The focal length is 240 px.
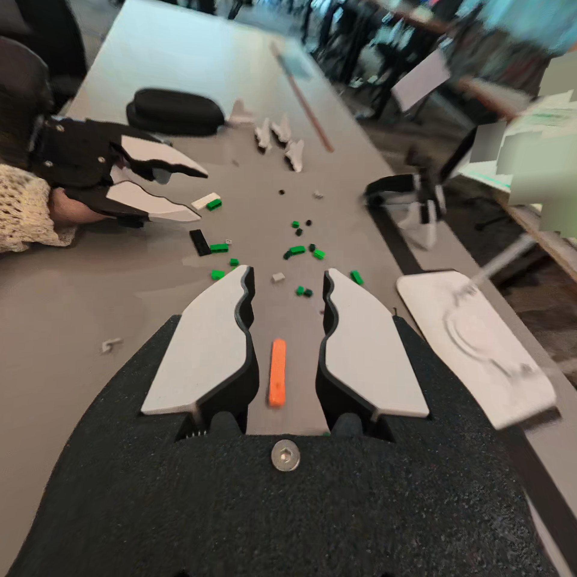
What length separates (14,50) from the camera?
6.44 inches

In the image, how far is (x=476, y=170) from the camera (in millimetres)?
299

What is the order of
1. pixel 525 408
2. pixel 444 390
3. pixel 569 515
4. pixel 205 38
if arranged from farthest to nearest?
pixel 205 38 > pixel 525 408 > pixel 569 515 > pixel 444 390

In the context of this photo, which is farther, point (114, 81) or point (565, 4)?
point (565, 4)

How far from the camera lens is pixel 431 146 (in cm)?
283.6

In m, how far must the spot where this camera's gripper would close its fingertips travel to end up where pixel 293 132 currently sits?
0.680

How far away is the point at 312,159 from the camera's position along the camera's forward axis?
610 mm

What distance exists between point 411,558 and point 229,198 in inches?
17.55

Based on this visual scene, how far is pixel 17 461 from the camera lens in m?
0.190

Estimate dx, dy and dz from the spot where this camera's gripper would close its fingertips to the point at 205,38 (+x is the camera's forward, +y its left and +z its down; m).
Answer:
(0.794, 0.322, -0.958)

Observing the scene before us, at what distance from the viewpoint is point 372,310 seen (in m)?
0.095

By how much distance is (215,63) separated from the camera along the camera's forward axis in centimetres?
82.3

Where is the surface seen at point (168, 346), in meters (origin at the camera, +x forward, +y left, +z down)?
(0.079, 0.039, 0.019)

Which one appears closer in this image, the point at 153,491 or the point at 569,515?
the point at 153,491

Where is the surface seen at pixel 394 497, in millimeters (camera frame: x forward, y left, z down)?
(44, -19, 38)

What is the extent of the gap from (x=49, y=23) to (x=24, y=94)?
3.930ft

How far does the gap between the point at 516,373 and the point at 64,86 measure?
4.187ft

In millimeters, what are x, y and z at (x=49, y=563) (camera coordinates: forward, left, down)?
(38, 37, 43)

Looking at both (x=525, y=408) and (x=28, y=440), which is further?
(x=525, y=408)

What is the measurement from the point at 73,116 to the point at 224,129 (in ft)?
0.977

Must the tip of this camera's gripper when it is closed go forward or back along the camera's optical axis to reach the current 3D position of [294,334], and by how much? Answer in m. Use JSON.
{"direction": "forward", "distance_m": 0.161}

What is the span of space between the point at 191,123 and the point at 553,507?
825mm

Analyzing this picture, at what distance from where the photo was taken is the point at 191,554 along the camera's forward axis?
38mm

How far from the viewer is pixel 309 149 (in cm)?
64.1

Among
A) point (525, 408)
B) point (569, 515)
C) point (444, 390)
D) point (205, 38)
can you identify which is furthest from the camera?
point (205, 38)

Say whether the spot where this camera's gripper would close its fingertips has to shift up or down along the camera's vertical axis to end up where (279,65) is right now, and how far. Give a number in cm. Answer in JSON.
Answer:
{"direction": "up", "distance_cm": 88.0}

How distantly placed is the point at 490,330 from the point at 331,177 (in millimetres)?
410
